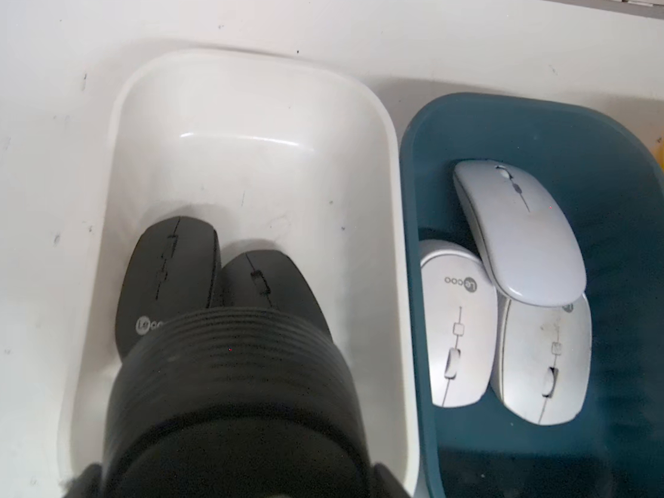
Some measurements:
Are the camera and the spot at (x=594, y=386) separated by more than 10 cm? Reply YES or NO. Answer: YES.
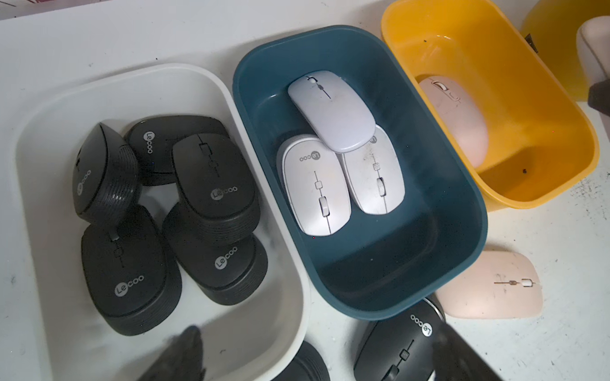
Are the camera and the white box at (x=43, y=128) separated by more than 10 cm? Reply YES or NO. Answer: YES.
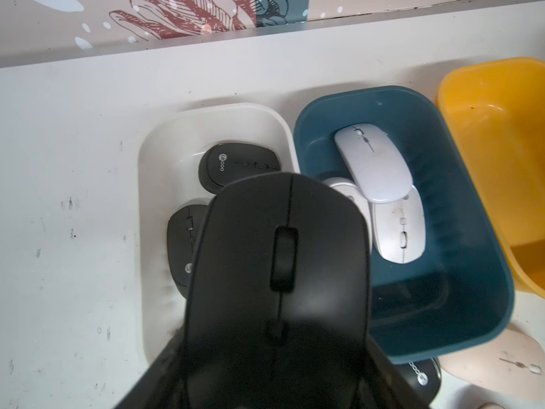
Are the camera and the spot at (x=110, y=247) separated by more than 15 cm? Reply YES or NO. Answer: YES.
